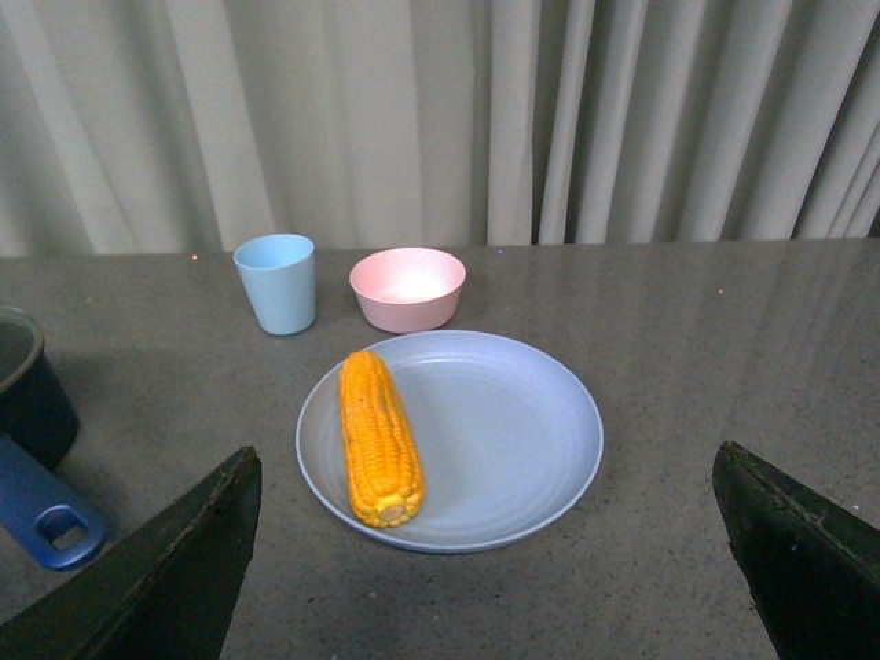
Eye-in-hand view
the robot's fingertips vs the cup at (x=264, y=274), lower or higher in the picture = lower
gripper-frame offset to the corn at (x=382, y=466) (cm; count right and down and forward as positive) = (-4.4, +17.0, +17.8)
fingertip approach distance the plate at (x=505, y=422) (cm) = 26.1
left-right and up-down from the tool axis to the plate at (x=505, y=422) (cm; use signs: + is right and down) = (+4.2, +20.3)
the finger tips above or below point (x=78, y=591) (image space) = above
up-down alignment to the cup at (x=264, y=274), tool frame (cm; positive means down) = +12.9
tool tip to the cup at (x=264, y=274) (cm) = 43.5
